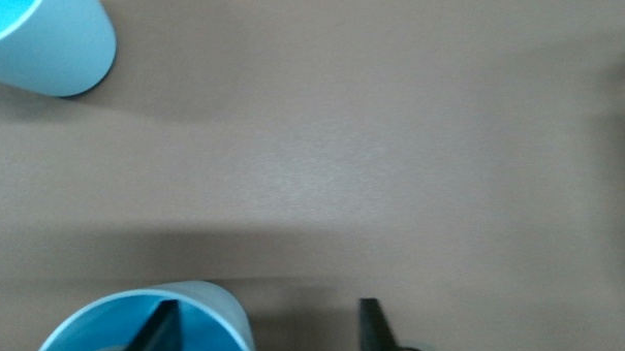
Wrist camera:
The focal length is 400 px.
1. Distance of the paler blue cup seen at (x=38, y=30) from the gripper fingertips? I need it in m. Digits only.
0.144
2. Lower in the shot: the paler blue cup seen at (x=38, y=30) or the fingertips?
the fingertips
